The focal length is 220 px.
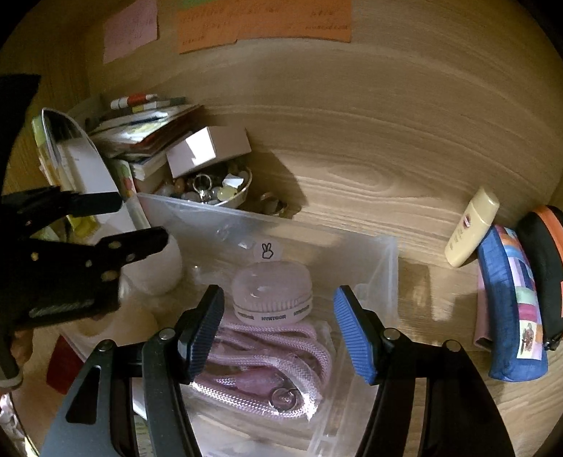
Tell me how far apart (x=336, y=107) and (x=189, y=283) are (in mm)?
237

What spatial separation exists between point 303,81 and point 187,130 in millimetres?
155

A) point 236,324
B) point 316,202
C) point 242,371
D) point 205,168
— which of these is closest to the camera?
point 242,371

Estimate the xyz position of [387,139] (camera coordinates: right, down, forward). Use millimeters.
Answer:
(112, -95, 205)

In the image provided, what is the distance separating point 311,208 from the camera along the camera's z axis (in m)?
0.293

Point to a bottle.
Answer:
(471, 228)

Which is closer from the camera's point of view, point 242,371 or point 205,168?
point 242,371

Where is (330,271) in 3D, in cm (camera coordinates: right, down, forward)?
(4.2, 3.7, 18.7)

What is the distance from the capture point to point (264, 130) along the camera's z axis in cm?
24.6

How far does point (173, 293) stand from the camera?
0.204 m

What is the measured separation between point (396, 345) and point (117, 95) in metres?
0.463

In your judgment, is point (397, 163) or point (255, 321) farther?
point (397, 163)

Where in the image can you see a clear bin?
(386, 255)

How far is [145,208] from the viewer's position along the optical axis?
21.6 cm

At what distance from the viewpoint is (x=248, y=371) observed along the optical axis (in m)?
0.132

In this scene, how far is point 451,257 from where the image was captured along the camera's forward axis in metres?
0.216

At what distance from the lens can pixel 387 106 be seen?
0.182m

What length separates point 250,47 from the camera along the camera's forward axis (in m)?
0.180

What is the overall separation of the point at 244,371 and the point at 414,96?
28.0 centimetres
